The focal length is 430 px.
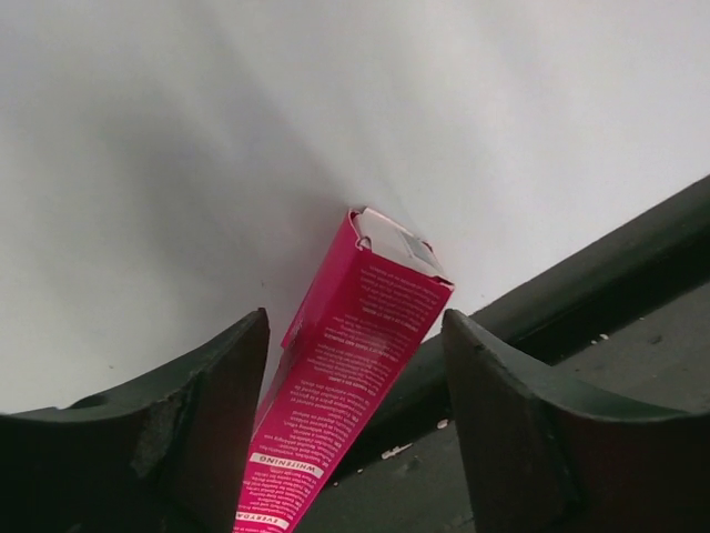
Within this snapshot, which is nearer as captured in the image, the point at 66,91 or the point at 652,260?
the point at 66,91

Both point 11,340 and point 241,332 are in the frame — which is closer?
point 241,332

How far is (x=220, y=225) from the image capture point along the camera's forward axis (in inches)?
6.02

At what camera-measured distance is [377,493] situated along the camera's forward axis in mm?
208

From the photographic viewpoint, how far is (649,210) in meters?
0.165

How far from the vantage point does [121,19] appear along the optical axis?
0.412ft

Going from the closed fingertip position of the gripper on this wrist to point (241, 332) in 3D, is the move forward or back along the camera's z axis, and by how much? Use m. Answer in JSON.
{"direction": "back", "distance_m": 0.027}

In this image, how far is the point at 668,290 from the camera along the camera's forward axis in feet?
0.587

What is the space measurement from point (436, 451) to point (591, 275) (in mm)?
104

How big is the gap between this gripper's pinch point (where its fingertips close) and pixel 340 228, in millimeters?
33

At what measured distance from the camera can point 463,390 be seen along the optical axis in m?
0.124

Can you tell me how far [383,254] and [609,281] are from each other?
0.366 feet

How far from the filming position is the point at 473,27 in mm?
133

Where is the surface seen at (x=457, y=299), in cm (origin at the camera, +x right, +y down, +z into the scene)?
(3.9, 1.2, 17.3)

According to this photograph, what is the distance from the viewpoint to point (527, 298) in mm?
177

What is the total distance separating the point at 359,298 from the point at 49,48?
0.118 metres

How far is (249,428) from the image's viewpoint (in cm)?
12.8

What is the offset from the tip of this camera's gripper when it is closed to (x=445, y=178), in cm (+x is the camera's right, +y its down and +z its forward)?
(3.2, -5.0, 0.3)

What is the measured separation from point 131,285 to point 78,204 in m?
0.033

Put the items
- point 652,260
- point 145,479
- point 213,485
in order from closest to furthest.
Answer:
1. point 145,479
2. point 213,485
3. point 652,260

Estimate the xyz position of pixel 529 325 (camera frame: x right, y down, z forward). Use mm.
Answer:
(73, 24, 184)

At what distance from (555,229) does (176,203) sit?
0.453ft

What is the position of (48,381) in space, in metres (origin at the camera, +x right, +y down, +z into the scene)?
(-0.125, 0.045, 0.173)

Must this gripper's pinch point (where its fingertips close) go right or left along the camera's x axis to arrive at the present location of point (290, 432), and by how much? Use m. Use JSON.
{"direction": "left", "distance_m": 0.021}

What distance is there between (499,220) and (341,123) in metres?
0.068

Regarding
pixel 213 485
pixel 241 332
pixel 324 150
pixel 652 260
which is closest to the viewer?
pixel 213 485

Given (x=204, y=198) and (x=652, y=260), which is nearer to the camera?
(x=204, y=198)
